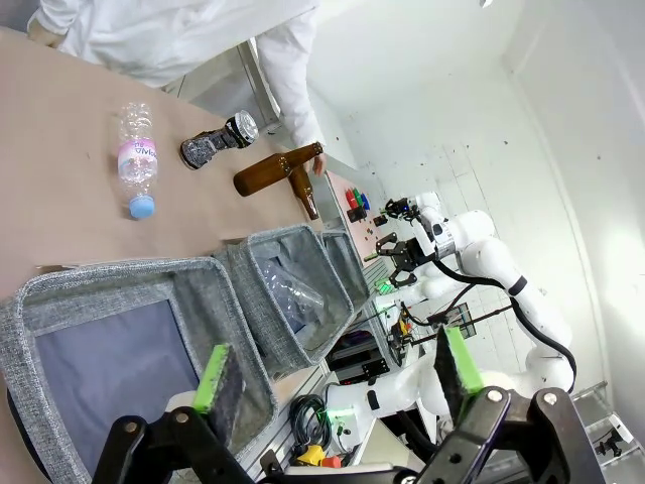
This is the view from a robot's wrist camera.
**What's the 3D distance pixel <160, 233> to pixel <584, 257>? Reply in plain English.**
The Euclidean distance from pixel <160, 233> to pixel <584, 257> measures 3820 mm.

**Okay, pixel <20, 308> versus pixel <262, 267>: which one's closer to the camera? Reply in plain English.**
The nearer to the camera, of pixel <20, 308> and pixel <262, 267>, is pixel <20, 308>.

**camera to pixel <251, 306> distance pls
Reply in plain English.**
The z-distance from the camera to pixel <251, 306> is 514 mm.

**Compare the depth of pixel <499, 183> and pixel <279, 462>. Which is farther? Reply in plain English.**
Of pixel <499, 183> and pixel <279, 462>, the one with the larger depth is pixel <499, 183>.

